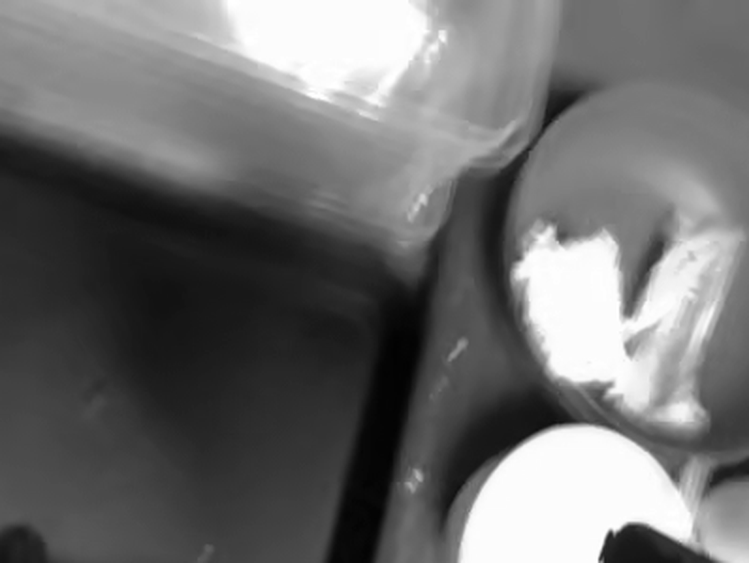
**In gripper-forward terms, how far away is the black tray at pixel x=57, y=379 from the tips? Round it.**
~7 in

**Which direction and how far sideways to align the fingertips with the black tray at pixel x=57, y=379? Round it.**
5 in to the left

